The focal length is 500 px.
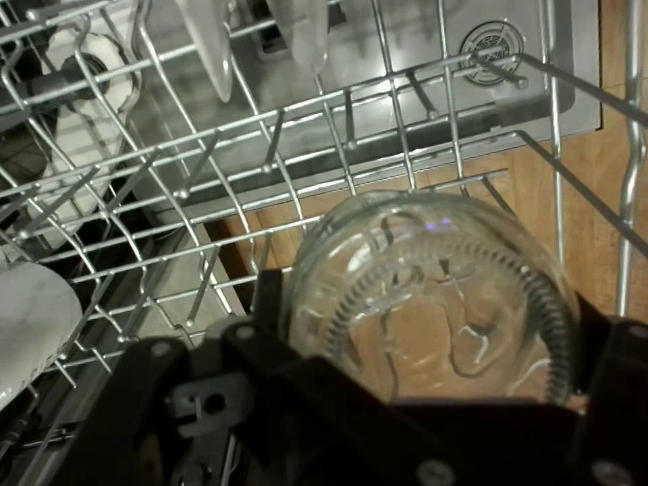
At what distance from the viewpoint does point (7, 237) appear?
35.7 cm

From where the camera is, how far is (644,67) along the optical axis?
0.838 meters

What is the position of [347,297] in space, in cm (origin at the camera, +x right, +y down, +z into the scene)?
(0.7, 1.5, 13.9)

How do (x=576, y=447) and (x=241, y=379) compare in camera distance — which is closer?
(x=576, y=447)

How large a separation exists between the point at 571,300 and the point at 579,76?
595 millimetres

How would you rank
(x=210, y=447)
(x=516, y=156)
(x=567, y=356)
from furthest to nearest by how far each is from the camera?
(x=516, y=156) → (x=210, y=447) → (x=567, y=356)

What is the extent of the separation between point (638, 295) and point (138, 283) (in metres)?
1.058

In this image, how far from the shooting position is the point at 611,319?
12.9cm

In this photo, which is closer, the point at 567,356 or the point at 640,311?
the point at 567,356

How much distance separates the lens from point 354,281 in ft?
0.457

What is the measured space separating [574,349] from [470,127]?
0.629m

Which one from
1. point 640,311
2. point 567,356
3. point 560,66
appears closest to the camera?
point 567,356

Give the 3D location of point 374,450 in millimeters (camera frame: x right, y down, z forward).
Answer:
(7, 31, 74)

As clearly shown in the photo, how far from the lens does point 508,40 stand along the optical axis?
0.653 metres

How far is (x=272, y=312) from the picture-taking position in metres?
0.130

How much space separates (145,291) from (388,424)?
1.009ft

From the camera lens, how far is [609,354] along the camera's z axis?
10.5cm

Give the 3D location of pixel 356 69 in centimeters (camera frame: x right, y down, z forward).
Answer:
(4.5, -23.9, 68.3)

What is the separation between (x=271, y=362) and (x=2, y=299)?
299mm

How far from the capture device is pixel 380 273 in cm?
14.0

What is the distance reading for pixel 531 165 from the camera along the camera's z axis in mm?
919

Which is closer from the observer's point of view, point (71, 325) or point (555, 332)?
point (555, 332)

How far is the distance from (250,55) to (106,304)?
437mm
